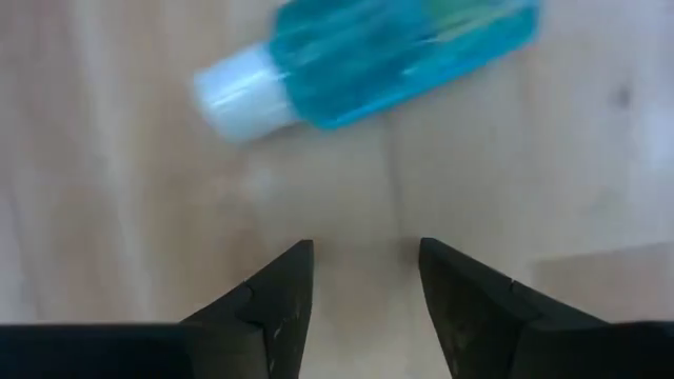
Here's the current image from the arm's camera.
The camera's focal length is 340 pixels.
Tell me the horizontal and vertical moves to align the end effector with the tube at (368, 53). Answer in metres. Just 0.002 meters to the left and 0.059 meters up.
